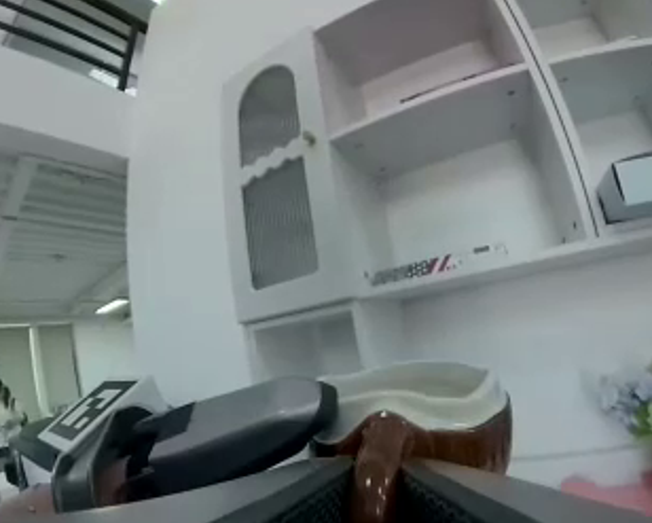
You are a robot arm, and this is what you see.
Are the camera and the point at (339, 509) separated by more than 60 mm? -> yes
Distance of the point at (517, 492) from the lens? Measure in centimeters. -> Its depth is about 6.2 cm.
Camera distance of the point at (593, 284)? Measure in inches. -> About 20.7 in.
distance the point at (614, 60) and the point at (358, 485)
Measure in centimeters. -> Just about 70.6 cm.
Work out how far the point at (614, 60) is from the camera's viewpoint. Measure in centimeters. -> That's 37.4 cm.
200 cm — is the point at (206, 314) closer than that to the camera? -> yes
